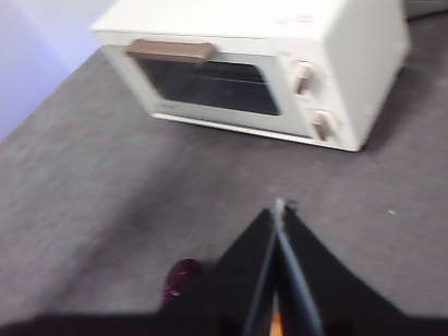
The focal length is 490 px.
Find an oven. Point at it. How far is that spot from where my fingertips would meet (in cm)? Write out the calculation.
Where the fingertips would meet: at (278, 219), depth ≈ 13.4 cm
Oven: at (261, 46), depth ≈ 53.3 cm
Ahead = object depth - fingertip depth = 53.3 - 13.4 = 39.9 cm
Right of the fingertips ≈ -2.0 cm
Down from the fingertips ≈ -11.1 cm
Straight-line distance = sqrt(ahead^2 + right^2 + down^2) = sqrt(39.9^2 + (-2.0)^2 + (-11.1)^2) = 41.5 cm
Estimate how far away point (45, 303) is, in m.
0.62
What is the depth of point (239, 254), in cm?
10.1
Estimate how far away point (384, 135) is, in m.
0.64
